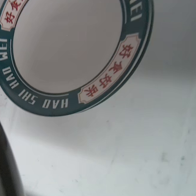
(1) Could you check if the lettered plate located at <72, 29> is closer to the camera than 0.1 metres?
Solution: no
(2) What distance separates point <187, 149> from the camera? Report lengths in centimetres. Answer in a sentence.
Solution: The distance between the lens and point <187, 149> is 22.1 centimetres.
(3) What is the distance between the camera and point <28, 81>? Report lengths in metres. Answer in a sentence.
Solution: The range from the camera to point <28, 81> is 0.239 metres.
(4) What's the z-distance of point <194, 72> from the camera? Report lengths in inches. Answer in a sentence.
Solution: From the lens, point <194, 72> is about 9.1 inches away.
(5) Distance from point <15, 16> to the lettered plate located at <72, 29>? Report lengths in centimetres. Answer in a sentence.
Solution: A string stretched from the lettered plate located at <72, 29> to point <15, 16> would measure 8.1 centimetres.
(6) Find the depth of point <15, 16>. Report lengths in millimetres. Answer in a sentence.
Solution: Point <15, 16> appears at a camera distance of 255 millimetres.
